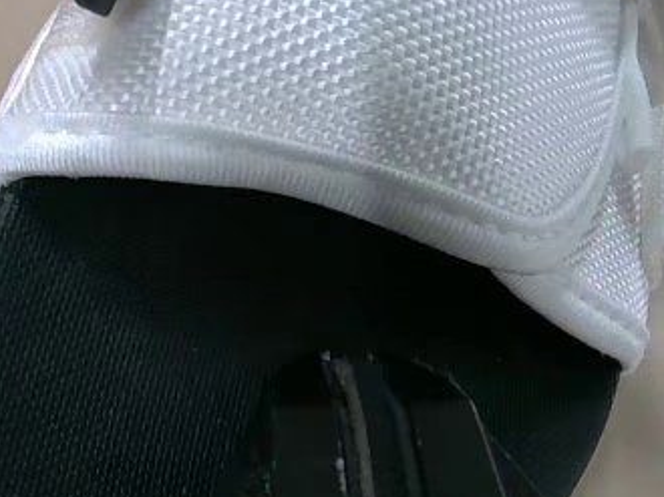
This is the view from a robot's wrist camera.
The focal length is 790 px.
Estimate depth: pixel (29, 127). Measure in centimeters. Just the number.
8

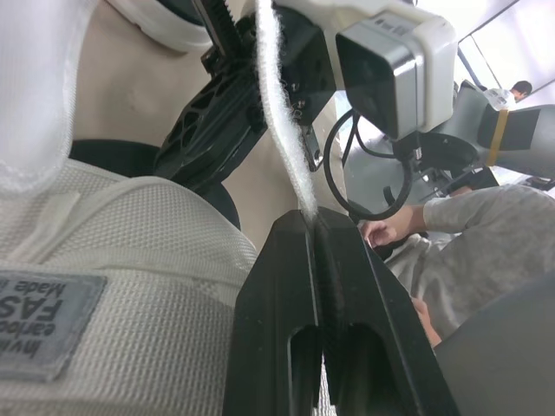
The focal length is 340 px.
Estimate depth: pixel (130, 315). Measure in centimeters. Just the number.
7

